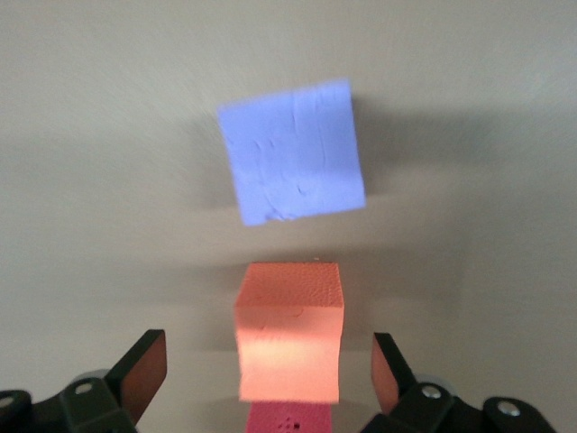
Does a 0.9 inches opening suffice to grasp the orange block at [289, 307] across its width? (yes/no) no
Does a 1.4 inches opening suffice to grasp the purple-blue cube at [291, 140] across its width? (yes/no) no
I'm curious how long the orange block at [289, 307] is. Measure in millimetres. It's 82 millimetres long.
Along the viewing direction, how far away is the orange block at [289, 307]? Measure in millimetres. Its depth is about 184 millimetres.
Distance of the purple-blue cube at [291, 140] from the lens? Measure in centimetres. About 15.9 centimetres from the camera.
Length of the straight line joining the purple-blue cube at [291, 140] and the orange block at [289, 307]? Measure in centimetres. Around 8.6 centimetres, point to point.
